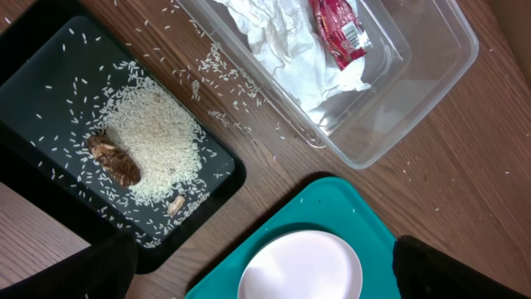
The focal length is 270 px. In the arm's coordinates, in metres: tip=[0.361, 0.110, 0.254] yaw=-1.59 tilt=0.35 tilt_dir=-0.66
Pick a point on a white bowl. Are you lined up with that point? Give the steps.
White bowl: at (304, 267)
Where the gripper would land: (223, 142)
Error right in the picture ≈ 0.114 m
Error up in the picture ≈ -0.185 m
Picture right, in the arm's axes = (cos(yaw), sin(yaw)) = (cos(-1.59), sin(-1.59)) = (-0.019, -1.000)
Picture up, in the arm's axes = (-sin(yaw), cos(yaw)) = (1.000, -0.019)
Move = error right · picture right + error up · picture up = 0.114 · (-0.019, -1.000) + (-0.185) · (1.000, -0.019) = (-0.187, -0.110) m
Goal = tip + move = (0.361, 0.110) + (-0.187, -0.110) = (0.174, 0.000) m
Length of the move = √((-0.187)² + (-0.110)²) = 0.217 m
Lined up (within 0.02 m)? 0.217 ≥ 0.02, so no
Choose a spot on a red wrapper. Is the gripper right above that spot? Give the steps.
Red wrapper: at (342, 31)
Where the gripper would land: (223, 142)
Error right in the picture ≈ 0.137 m
Error up in the picture ≈ 0.133 m
Picture right, in the arm's axes = (cos(yaw), sin(yaw)) = (cos(-1.59), sin(-1.59)) = (-0.019, -1.000)
Picture up, in the arm's axes = (-sin(yaw), cos(yaw)) = (1.000, -0.019)
Move = error right · picture right + error up · picture up = 0.137 · (-0.019, -1.000) + 0.133 · (1.000, -0.019) = (0.130, -0.140) m
Goal = tip + move = (0.361, 0.110) + (0.130, -0.140) = (0.491, -0.030) m
Length of the move = √(0.130² + (-0.140)²) = 0.191 m
Lined up (within 0.02 m)? 0.191 ≥ 0.02, so no
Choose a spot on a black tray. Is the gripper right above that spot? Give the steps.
Black tray: at (41, 66)
Where the gripper would land: (223, 142)
Error right in the picture ≈ -0.189 m
Error up in the picture ≈ 0.086 m
Picture right, in the arm's axes = (cos(yaw), sin(yaw)) = (cos(-1.59), sin(-1.59)) = (-0.019, -1.000)
Picture up, in the arm's axes = (-sin(yaw), cos(yaw)) = (1.000, -0.019)
Move = error right · picture right + error up · picture up = -0.189 · (-0.019, -1.000) + 0.086 · (1.000, -0.019) = (0.090, 0.187) m
Goal = tip + move = (0.361, 0.110) + (0.090, 0.187) = (0.451, 0.297) m
Length of the move = √(0.090² + 0.187²) = 0.208 m
Lined up (within 0.02 m)? 0.208 ≥ 0.02, so no
